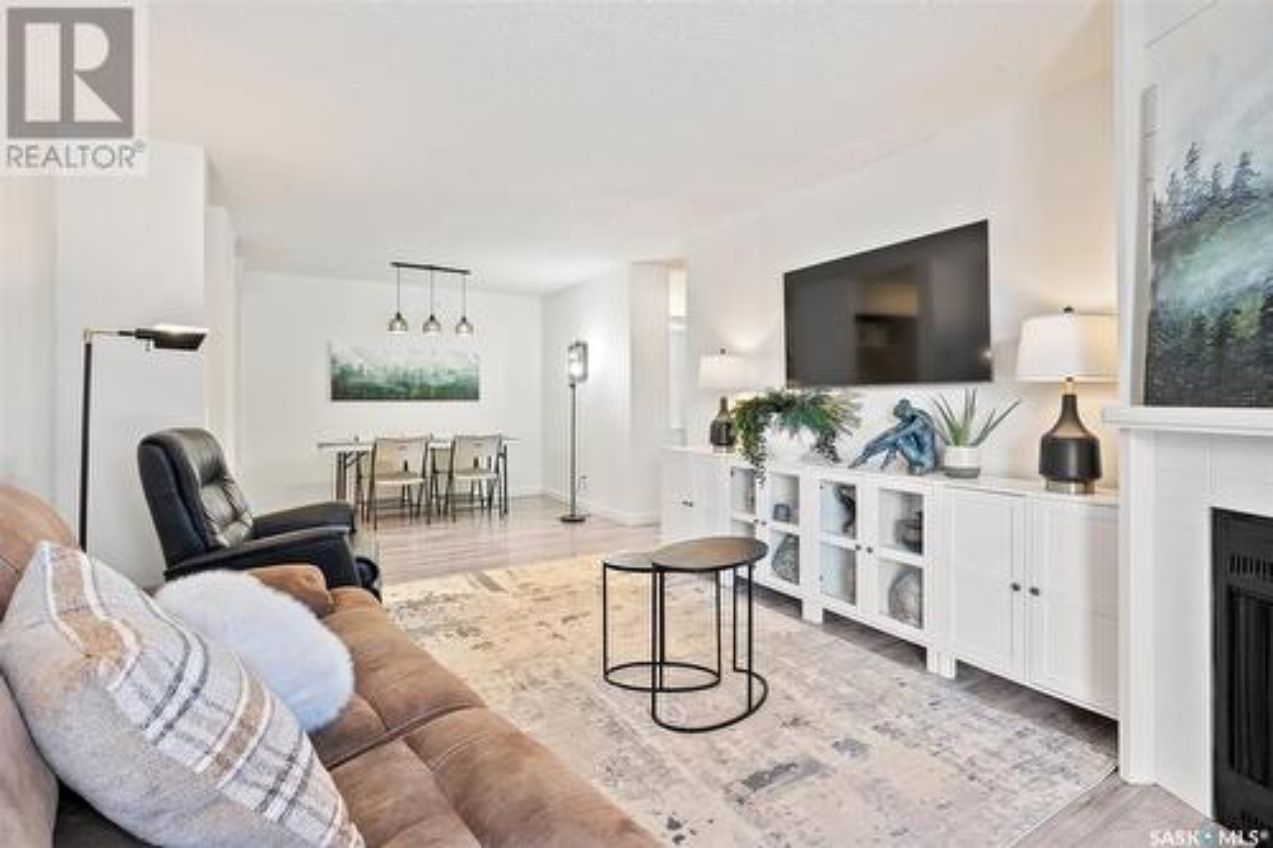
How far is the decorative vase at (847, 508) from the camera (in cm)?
306.6
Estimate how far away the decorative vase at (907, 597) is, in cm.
271.7
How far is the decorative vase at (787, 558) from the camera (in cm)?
335.4
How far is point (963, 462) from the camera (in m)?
2.680
